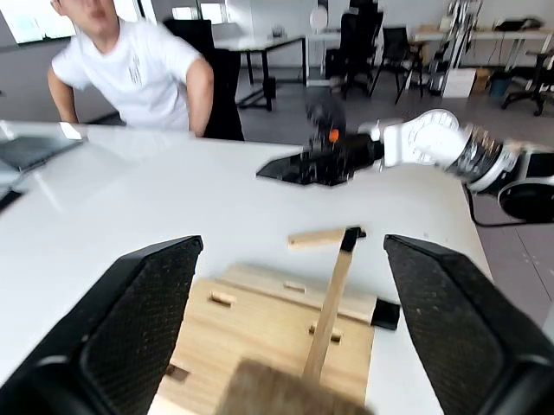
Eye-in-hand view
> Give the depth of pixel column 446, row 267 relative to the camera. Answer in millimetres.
I'd estimate 65 millimetres.
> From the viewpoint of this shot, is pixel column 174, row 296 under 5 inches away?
yes
